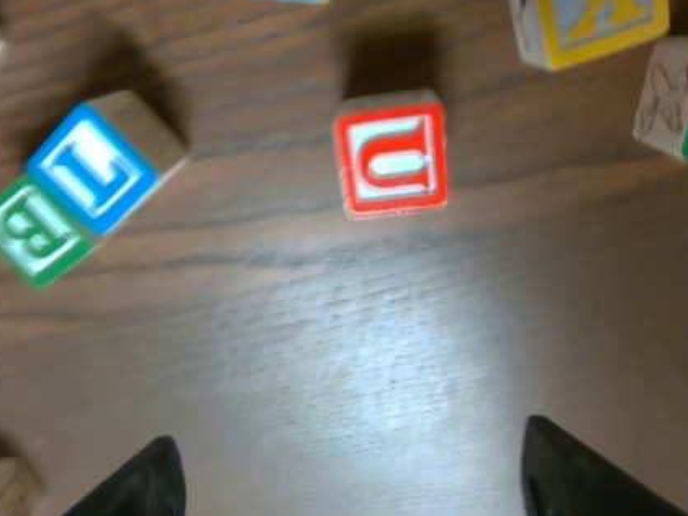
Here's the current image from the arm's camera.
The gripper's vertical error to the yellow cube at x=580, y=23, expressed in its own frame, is 7.4cm up.
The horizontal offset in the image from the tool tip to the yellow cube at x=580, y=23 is 6.0cm right.
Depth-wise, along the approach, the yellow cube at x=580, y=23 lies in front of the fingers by 7.5cm.
